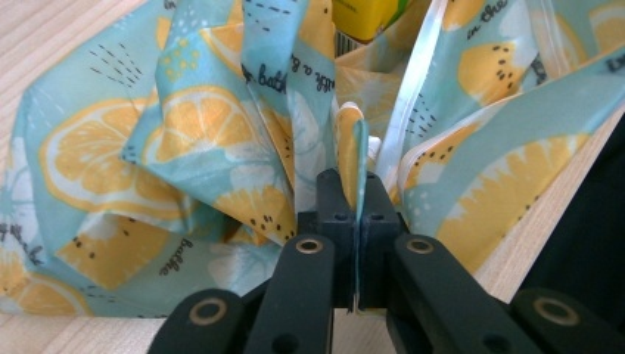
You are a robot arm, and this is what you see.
The distance between the camera and pixel (99, 16) comes out to 16.6 centimeters.
How much farther pixel (24, 34) is than pixel (294, 244) from the camera: 9.2 centimeters.
The range offset of pixel (22, 325) beyond pixel (350, 267) is 3.5 centimeters.
In camera coordinates, pixel (591, 142) has a depth of 13.0 centimeters.
